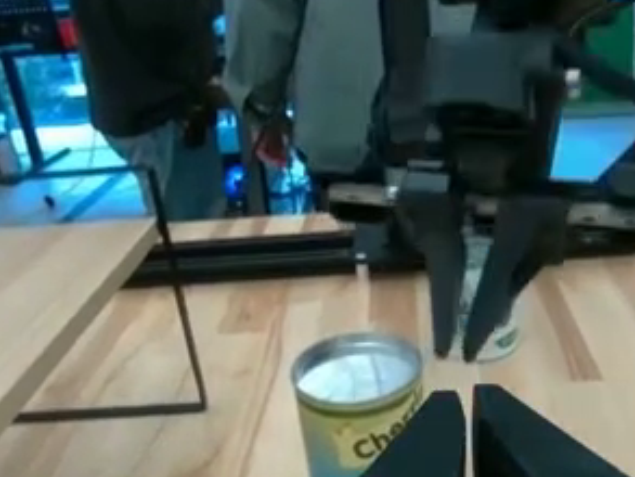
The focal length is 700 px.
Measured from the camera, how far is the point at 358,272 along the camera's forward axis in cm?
69.9

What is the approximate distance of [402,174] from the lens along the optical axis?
34.6 cm

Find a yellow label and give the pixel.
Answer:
[354, 415]

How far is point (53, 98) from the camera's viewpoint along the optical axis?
12.518 ft

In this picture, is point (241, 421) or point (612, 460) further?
point (241, 421)

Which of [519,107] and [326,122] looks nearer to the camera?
[519,107]

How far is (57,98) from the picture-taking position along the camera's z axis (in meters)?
3.813

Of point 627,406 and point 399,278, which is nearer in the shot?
point 627,406

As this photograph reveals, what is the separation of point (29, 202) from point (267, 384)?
3380 millimetres

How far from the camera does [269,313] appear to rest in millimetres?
641

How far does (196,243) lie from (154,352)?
0.675 feet

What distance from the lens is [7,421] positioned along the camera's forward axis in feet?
0.908

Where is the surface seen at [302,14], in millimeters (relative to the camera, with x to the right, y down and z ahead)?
(-16, -282, 921)

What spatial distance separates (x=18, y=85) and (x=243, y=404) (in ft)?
12.101

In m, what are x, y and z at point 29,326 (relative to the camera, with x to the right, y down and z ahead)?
(-0.130, 0.041, 0.332)

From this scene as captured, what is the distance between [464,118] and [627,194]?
8.0 cm

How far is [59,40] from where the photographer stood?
3747 millimetres

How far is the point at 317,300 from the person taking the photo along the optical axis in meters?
0.654
